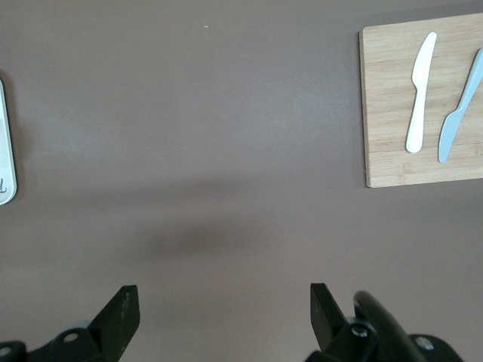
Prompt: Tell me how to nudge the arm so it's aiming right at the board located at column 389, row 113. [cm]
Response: 23.3 cm to the right, 13.0 cm up

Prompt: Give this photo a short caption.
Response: Gripper above a tabletop with two knives

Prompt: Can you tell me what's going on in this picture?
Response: A robot's black gripper is over a plain grey-brown surface, with a wooden board holding a white knife and a light blue knife at the upper right and part of a pale object at the left edge.

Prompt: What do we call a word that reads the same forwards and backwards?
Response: It's called a palindrome.

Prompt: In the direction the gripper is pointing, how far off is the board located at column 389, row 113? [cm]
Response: 28.6 cm

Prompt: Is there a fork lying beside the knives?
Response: No, there's no fork.

